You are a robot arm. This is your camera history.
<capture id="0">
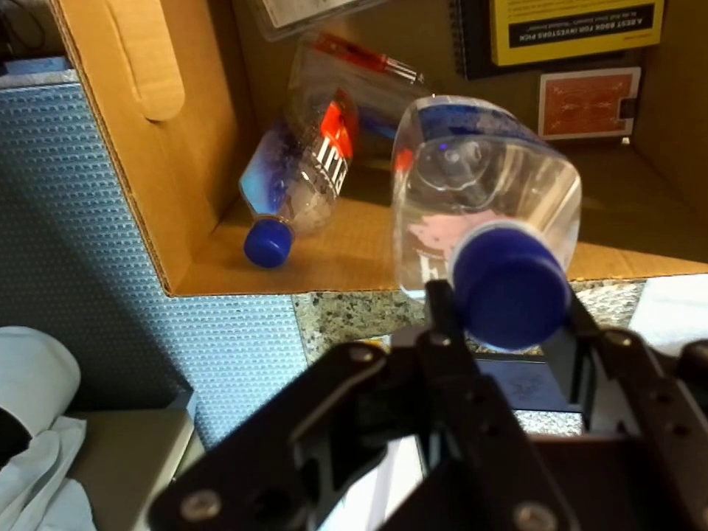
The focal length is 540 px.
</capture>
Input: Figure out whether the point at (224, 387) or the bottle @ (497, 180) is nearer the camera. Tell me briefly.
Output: The bottle @ (497, 180) is closest.
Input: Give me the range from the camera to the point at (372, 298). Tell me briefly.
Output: Estimated at 54.2 centimeters.
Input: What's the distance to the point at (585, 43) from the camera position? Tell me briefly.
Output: Approximately 45.3 centimeters.
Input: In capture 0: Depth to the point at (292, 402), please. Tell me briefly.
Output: Approximately 10.5 centimeters.
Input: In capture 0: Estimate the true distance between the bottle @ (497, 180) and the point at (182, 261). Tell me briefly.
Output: It's about 27.6 centimeters.
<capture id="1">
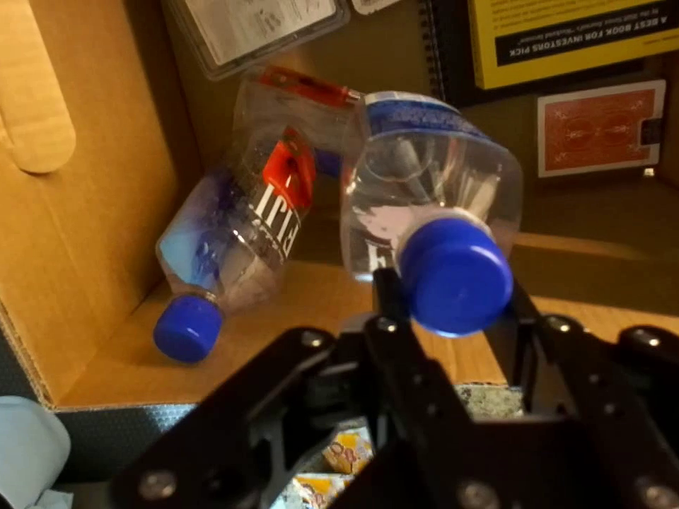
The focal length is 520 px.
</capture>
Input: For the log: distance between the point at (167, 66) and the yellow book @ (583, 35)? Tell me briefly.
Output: Roughly 31.1 centimeters.
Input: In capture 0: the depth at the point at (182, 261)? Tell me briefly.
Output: That's 39.7 centimeters.
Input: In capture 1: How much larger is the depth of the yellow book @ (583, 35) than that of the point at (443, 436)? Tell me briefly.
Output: The yellow book @ (583, 35) is farther by 27.0 centimeters.
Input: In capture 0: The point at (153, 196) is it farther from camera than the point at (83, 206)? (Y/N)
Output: N
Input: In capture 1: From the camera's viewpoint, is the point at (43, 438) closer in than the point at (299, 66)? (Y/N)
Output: N
